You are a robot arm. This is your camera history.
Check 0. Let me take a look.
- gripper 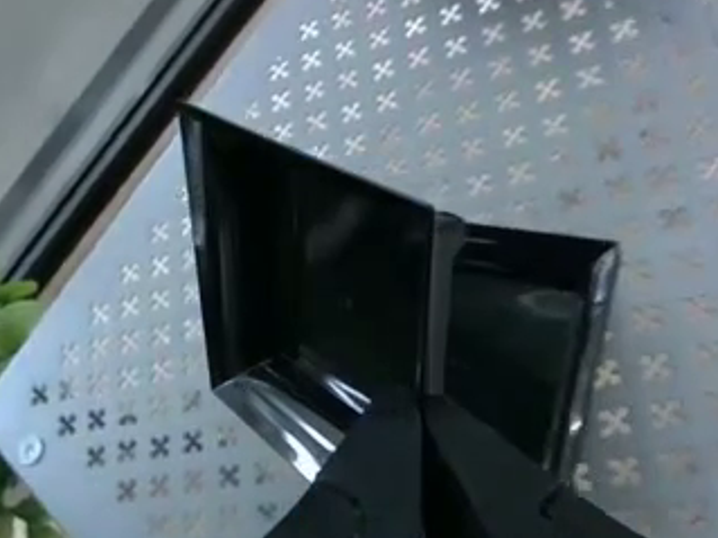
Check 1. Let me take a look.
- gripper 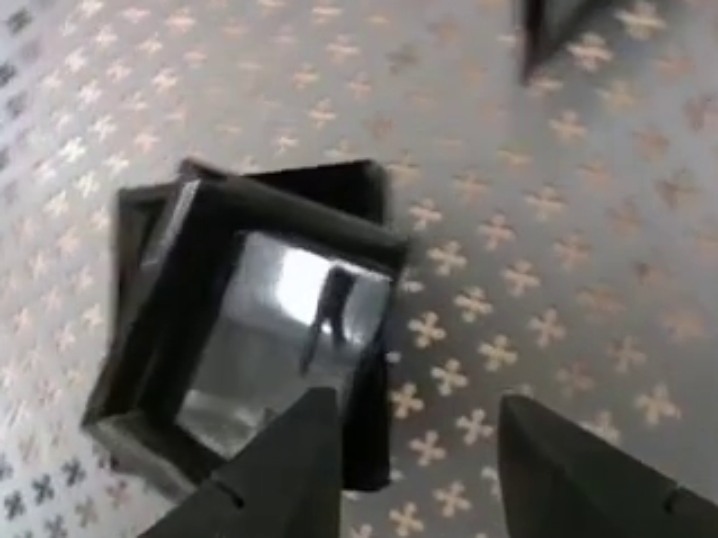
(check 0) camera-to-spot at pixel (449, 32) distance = 217 millimetres
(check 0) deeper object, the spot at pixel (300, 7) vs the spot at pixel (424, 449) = the spot at pixel (300, 7)
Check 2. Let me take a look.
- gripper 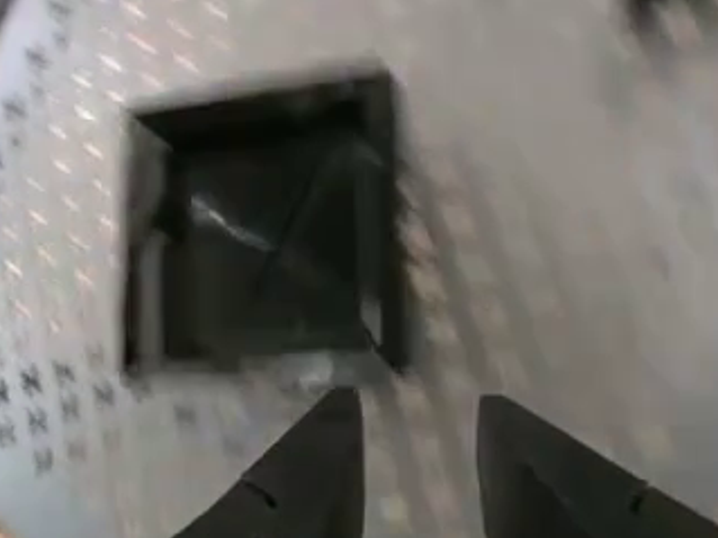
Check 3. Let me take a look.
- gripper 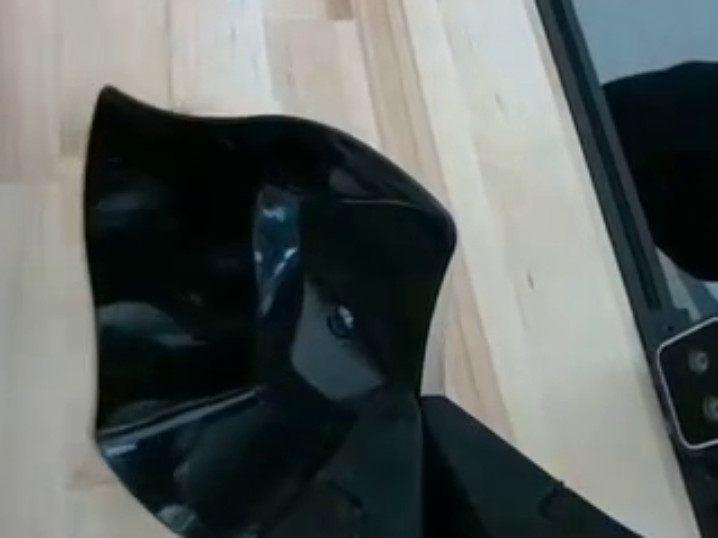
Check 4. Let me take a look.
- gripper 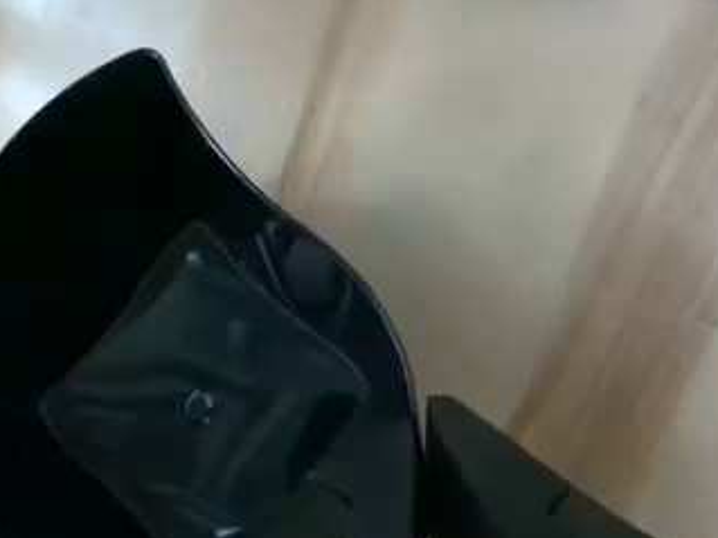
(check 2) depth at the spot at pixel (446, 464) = 157 millimetres
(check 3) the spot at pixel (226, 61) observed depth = 333 millimetres
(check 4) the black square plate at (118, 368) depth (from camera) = 138 millimetres
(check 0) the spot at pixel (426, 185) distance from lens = 204 millimetres
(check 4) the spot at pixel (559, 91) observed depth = 123 millimetres
